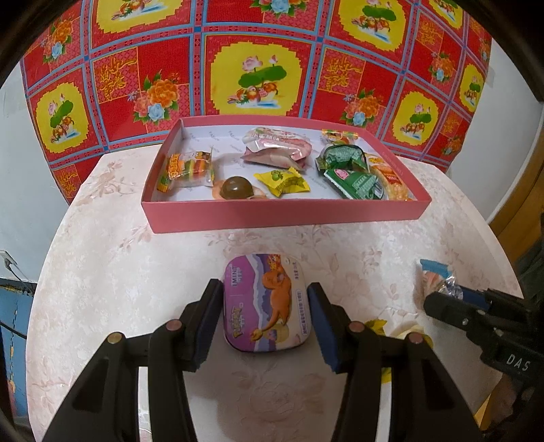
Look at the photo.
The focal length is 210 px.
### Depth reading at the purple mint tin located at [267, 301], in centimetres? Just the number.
10.7

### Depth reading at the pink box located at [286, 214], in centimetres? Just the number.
15.4

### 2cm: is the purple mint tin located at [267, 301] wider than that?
yes

